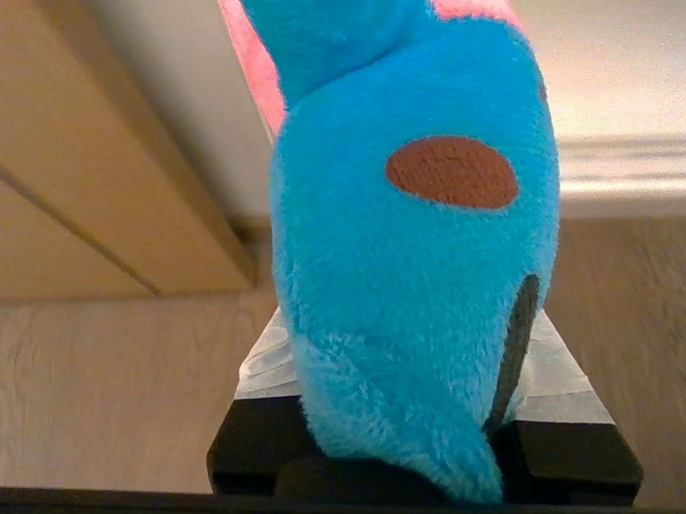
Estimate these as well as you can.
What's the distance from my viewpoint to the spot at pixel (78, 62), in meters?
0.334 m
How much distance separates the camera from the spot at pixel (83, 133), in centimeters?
40.1 cm
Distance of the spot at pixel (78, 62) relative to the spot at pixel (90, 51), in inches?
0.7 in
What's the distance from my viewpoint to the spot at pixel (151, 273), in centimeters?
66.4 cm
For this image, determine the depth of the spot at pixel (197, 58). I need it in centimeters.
46.5 cm
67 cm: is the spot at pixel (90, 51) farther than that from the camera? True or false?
False
